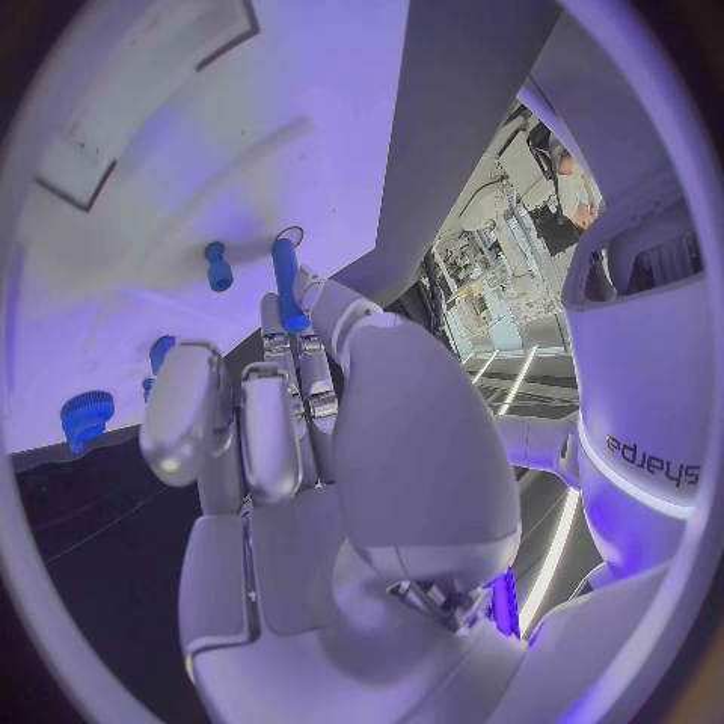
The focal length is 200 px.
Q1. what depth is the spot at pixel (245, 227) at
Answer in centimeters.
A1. 9.5

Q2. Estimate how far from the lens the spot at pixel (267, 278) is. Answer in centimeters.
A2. 15.2

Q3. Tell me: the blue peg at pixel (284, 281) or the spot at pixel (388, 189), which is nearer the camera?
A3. blue peg at pixel (284, 281)

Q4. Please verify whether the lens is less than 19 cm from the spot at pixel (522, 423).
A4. no

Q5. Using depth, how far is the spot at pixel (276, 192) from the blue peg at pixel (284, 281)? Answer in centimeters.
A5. 4.3

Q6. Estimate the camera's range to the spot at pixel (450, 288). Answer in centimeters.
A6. 276.9

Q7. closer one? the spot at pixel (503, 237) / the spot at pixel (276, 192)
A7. spot at pixel (276, 192)

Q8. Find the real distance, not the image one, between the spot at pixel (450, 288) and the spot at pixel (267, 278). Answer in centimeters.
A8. 311.0

